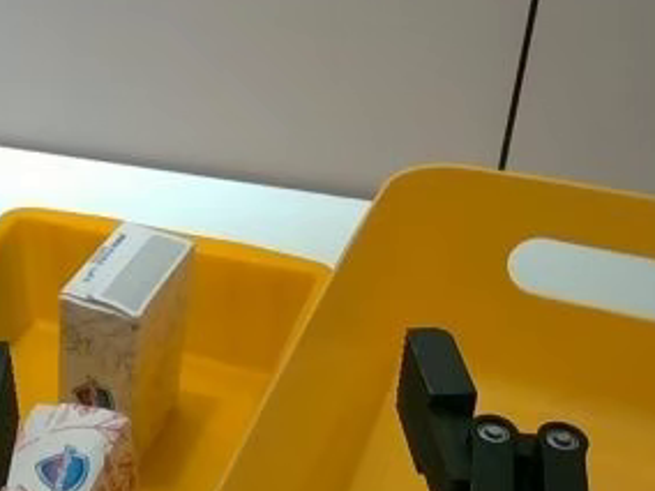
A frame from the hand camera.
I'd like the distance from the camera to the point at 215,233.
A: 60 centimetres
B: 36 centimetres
A
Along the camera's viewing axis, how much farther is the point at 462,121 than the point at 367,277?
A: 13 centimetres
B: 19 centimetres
B
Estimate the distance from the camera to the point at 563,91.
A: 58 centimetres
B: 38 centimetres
A
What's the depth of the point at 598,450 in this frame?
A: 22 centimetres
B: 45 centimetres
B
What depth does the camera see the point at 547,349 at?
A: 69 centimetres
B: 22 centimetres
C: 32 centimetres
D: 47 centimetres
D
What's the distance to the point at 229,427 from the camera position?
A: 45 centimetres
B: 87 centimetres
A
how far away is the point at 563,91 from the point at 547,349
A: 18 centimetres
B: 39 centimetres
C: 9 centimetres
A
